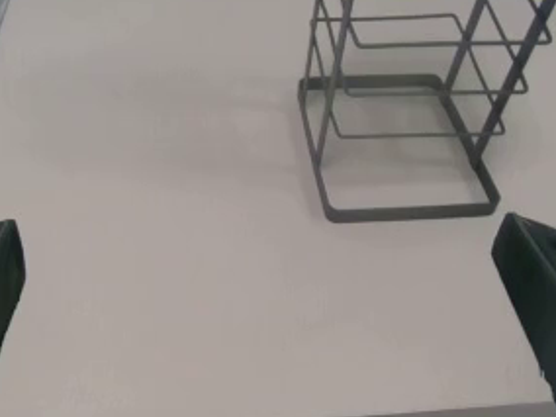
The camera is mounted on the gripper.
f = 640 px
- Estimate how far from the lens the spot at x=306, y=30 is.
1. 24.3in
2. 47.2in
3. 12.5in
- 1.
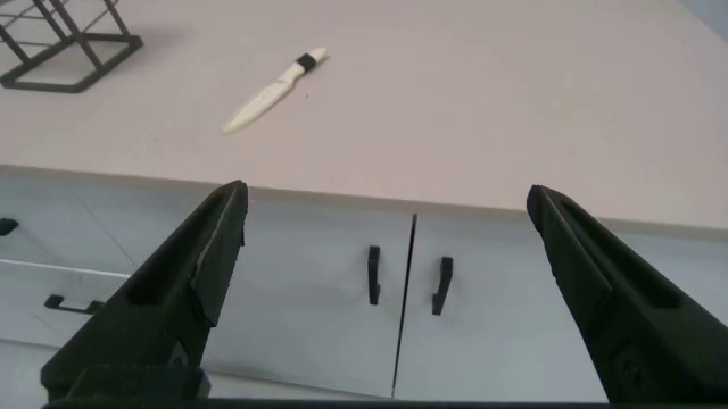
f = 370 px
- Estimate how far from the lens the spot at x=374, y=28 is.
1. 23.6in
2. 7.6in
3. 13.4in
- 1.
